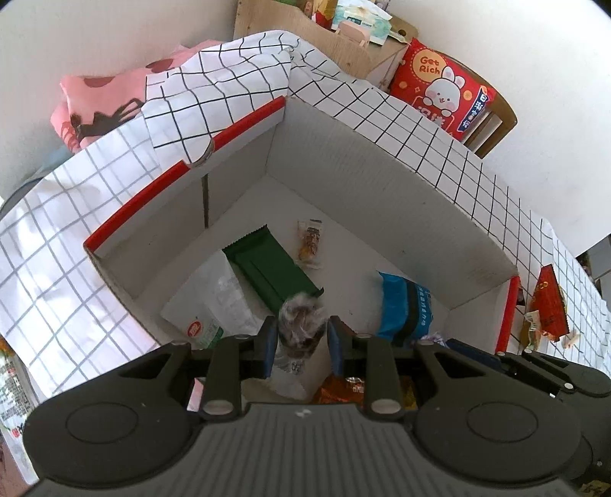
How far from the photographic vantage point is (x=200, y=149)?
1.014 feet

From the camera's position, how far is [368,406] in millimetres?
60

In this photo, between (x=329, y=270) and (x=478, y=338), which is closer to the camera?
(x=478, y=338)

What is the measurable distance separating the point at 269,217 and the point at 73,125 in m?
0.301

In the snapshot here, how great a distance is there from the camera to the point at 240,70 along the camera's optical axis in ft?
1.204

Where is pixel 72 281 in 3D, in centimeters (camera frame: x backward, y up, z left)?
(-20.1, -2.5, 21.3)

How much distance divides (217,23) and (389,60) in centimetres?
44.4

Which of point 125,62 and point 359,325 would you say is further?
point 125,62

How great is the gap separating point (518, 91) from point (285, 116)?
1.040 metres

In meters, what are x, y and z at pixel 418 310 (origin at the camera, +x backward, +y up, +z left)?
(-0.243, -0.051, -0.106)

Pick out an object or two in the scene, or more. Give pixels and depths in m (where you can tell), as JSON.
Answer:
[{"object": "white bag", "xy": [217, 301], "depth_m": 0.210}, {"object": "green packet", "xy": [271, 267], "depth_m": 0.255}, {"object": "red packet", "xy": [548, 301]}, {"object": "clear-wrapped brownish snack", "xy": [301, 321]}, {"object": "small orange snack", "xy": [310, 240], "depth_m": 0.286}, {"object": "blue packet", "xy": [406, 306], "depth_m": 0.242}]

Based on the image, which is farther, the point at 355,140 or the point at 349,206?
the point at 349,206

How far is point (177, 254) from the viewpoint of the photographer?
0.248 meters

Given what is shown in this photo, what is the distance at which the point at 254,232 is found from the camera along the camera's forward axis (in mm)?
266

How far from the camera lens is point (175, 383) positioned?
0.070m

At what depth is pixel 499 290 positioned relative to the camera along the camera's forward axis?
225 millimetres

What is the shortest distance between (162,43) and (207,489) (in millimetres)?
615

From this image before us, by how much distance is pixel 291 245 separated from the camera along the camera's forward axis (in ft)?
0.930
